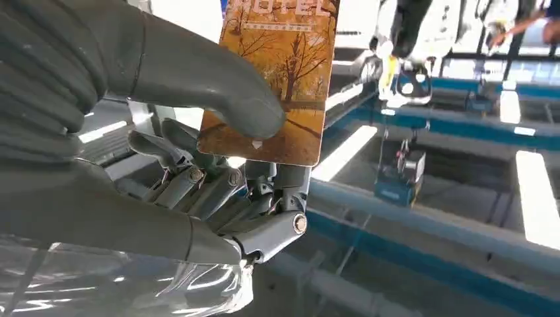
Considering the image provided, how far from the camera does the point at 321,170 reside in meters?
2.92

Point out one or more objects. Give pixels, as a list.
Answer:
- card (280,79)

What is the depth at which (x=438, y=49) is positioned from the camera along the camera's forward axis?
5.462 feet

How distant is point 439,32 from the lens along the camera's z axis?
1594 millimetres
